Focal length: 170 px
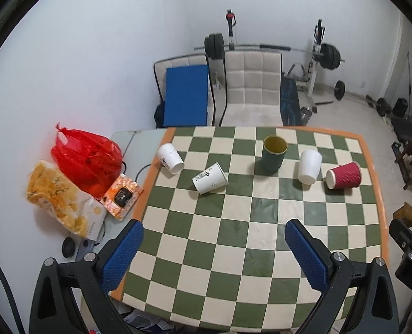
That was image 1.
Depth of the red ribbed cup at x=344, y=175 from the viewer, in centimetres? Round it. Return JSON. {"answer_cm": 38}
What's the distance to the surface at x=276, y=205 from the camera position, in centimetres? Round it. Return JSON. {"answer_cm": 45}
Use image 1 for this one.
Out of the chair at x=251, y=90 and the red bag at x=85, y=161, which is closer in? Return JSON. {"answer": "red bag"}
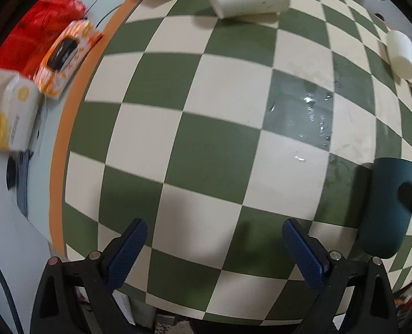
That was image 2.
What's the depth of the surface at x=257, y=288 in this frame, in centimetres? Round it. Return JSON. {"answer_cm": 15}
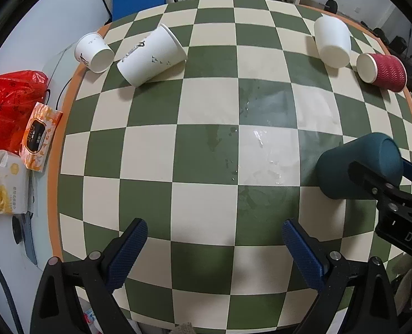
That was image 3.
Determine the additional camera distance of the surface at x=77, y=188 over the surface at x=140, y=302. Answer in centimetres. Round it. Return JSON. {"answer_cm": 4}
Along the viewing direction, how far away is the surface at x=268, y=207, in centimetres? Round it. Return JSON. {"answer_cm": 19}
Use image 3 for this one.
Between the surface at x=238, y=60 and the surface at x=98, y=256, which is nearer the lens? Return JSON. {"answer": "surface at x=98, y=256"}
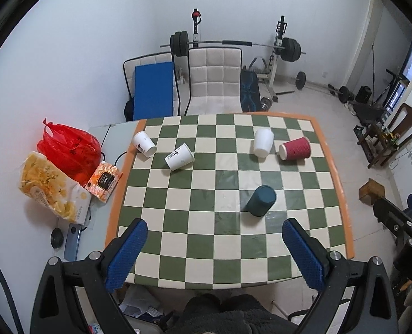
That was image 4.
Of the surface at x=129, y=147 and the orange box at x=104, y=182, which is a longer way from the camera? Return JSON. {"answer": "surface at x=129, y=147"}
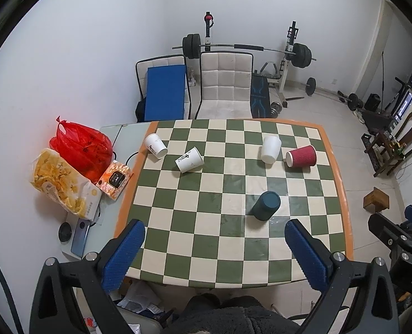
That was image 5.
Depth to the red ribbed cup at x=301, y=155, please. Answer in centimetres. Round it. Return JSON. {"answer_cm": 56}
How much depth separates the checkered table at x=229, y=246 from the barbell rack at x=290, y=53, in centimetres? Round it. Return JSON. {"answer_cm": 102}
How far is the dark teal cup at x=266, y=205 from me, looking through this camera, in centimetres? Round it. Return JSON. {"answer_cm": 43}
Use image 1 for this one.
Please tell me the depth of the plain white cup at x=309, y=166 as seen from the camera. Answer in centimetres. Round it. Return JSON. {"answer_cm": 43}
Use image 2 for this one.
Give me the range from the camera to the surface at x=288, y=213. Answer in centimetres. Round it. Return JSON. {"answer_cm": 15}
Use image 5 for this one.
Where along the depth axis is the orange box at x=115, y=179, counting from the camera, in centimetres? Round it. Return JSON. {"answer_cm": 57}
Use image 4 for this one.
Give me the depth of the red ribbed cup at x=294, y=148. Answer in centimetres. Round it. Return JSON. {"answer_cm": 55}
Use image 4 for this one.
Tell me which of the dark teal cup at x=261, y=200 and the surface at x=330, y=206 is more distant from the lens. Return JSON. {"answer": "surface at x=330, y=206"}
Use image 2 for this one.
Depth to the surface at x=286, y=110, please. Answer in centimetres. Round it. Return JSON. {"answer_cm": 15}
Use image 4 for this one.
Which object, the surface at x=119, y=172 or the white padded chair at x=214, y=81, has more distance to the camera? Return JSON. {"answer": "white padded chair at x=214, y=81"}
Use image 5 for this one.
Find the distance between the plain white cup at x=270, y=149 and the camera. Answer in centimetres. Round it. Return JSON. {"answer_cm": 59}
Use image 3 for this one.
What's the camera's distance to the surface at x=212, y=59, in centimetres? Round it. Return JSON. {"answer_cm": 23}
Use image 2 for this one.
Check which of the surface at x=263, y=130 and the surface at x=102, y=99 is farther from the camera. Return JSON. {"answer": "surface at x=102, y=99"}
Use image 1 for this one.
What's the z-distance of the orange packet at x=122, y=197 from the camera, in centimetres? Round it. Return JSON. {"answer_cm": 49}
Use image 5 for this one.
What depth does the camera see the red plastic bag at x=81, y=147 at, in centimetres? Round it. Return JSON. {"answer_cm": 53}
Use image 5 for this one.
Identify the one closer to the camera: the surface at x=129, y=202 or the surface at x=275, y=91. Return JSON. {"answer": "surface at x=129, y=202"}
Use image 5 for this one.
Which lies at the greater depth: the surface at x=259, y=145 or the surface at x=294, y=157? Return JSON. {"answer": "surface at x=259, y=145"}
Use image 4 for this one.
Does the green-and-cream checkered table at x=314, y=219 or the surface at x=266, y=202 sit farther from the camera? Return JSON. {"answer": "green-and-cream checkered table at x=314, y=219"}
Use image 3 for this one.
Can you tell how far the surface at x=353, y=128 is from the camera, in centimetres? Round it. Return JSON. {"answer_cm": 19}
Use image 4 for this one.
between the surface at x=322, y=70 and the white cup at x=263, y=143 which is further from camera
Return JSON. {"answer": "surface at x=322, y=70"}
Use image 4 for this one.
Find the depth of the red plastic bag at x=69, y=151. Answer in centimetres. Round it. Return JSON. {"answer_cm": 48}
